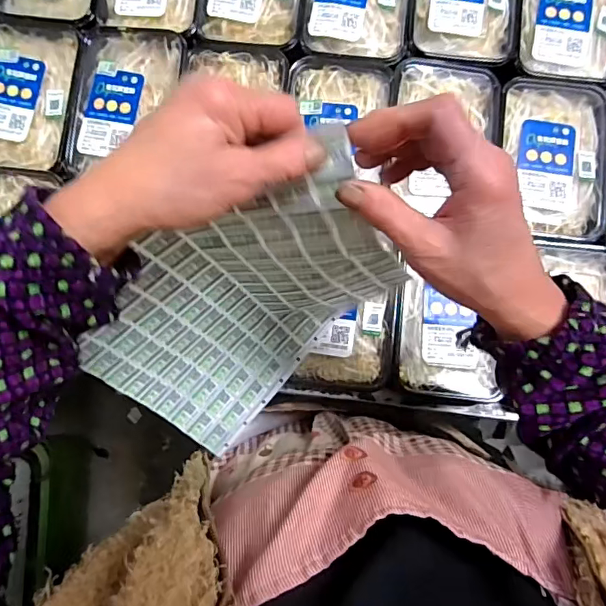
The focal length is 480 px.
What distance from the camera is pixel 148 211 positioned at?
23.2cm

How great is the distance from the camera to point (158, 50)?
55.6 cm

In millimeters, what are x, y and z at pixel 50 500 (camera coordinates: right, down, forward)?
(-531, 415, 1017)

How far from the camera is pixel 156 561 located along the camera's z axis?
0.782 ft

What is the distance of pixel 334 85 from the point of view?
557 mm

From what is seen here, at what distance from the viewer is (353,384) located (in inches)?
20.36

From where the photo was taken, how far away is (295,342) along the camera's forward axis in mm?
506

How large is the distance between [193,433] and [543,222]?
0.435 meters

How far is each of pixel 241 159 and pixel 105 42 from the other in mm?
430

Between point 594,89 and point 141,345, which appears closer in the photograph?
point 141,345

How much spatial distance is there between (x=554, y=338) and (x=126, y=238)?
22.7 centimetres

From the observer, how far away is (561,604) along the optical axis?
21.3 cm

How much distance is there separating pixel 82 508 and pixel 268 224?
3.419 feet

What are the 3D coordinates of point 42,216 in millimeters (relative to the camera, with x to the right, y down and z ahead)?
(-119, -40, 221)

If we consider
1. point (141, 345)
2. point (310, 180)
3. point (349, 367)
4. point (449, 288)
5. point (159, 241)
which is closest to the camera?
point (449, 288)

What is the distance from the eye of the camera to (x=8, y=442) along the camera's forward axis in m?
0.257

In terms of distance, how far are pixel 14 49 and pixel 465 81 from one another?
523mm

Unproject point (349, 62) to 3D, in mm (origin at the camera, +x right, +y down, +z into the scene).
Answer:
(54, -277, 557)

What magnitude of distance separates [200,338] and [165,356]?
0.035 meters

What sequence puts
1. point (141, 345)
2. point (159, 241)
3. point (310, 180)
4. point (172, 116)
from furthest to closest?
point (141, 345), point (159, 241), point (310, 180), point (172, 116)

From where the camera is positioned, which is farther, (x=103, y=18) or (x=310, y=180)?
(x=103, y=18)

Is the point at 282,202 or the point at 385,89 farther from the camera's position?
the point at 385,89

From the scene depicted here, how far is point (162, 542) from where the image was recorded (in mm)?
253
